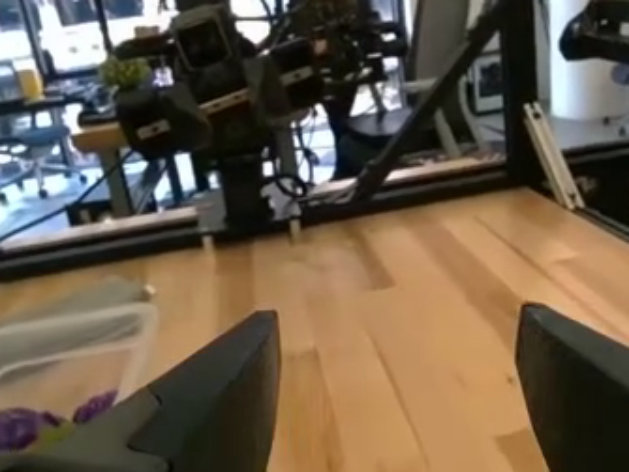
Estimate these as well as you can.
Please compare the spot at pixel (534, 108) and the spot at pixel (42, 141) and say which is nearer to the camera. the spot at pixel (534, 108)
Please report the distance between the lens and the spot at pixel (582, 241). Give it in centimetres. 60.1 centimeters
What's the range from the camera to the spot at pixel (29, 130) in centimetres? 439.9 centimeters
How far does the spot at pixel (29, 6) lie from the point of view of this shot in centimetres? 436.1 centimeters
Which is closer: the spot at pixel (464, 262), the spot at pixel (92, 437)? the spot at pixel (92, 437)
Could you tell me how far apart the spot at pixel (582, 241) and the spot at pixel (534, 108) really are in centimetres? 23.4 centimeters
